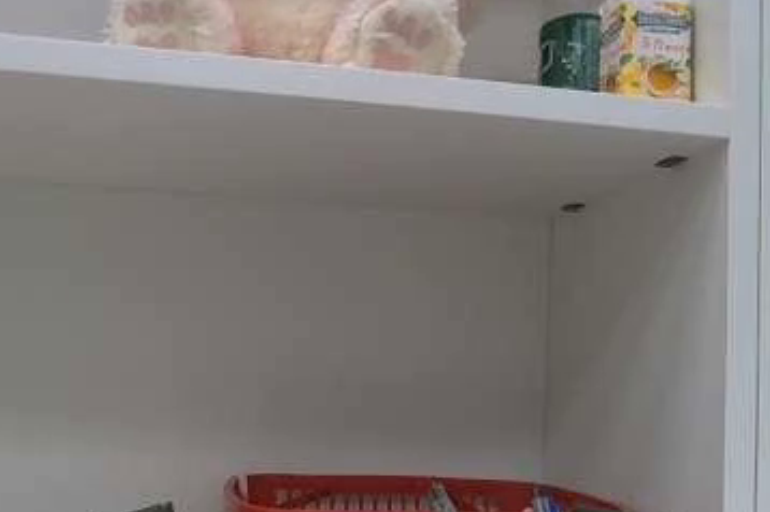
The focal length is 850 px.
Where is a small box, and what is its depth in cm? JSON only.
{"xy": [648, 20], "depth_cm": 48.2}
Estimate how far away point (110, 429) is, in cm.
62.3
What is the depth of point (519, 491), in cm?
64.6
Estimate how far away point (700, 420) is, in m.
0.466
